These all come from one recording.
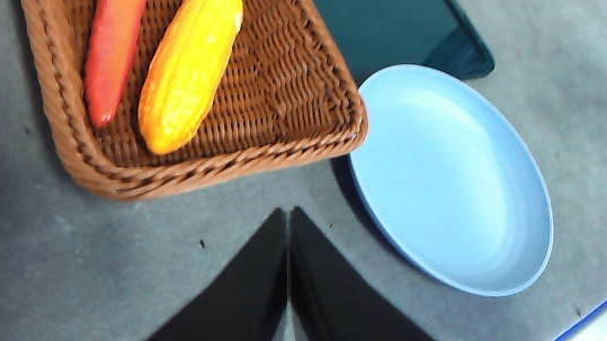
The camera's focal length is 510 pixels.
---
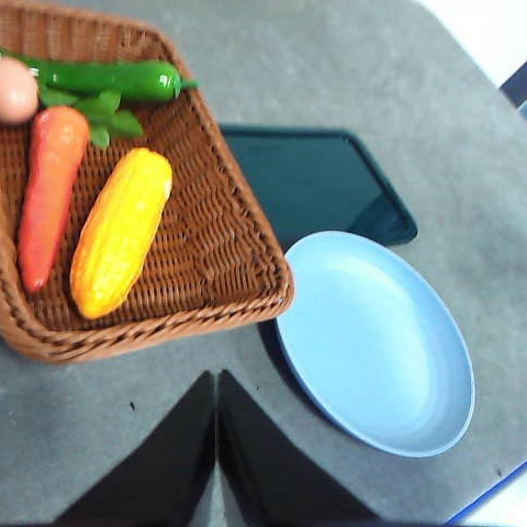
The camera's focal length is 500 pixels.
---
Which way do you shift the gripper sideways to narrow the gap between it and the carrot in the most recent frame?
left
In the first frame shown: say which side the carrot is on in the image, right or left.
left
